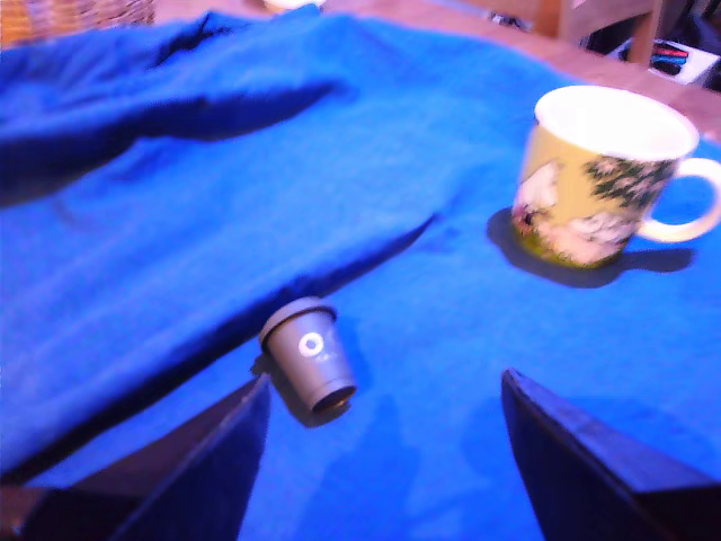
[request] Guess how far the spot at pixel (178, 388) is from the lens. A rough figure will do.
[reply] 0.22 metres.
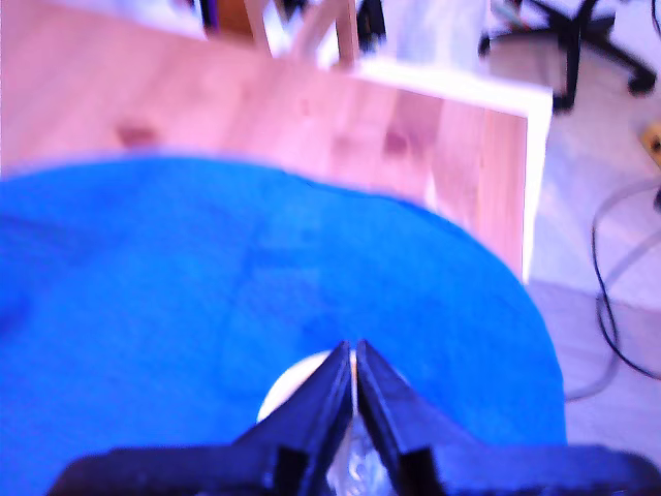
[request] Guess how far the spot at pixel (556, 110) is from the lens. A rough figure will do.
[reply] 1.58 metres.
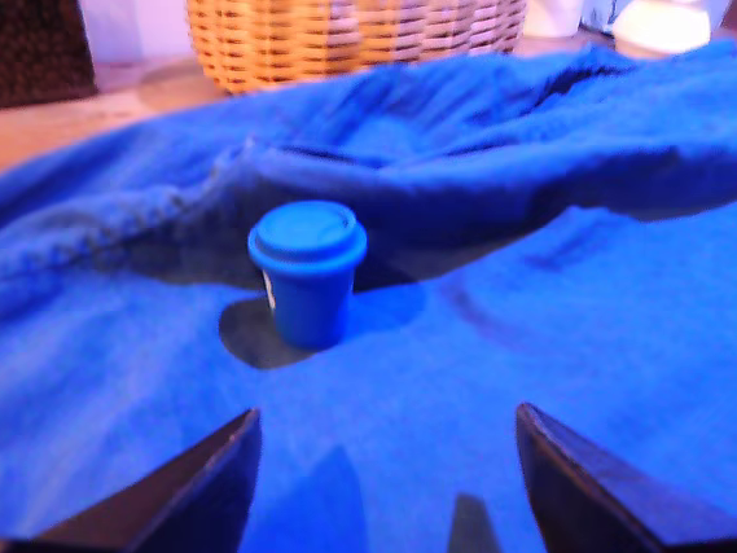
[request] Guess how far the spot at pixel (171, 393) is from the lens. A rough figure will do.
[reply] 0.17 metres.
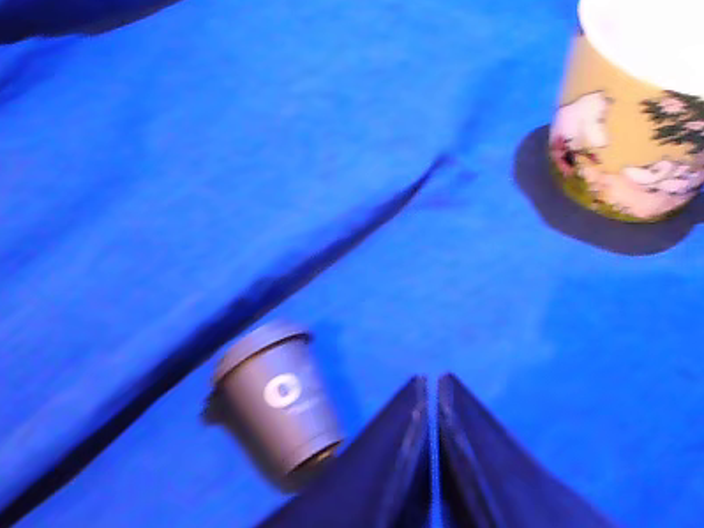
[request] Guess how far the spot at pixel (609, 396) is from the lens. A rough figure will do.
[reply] 0.28 metres.
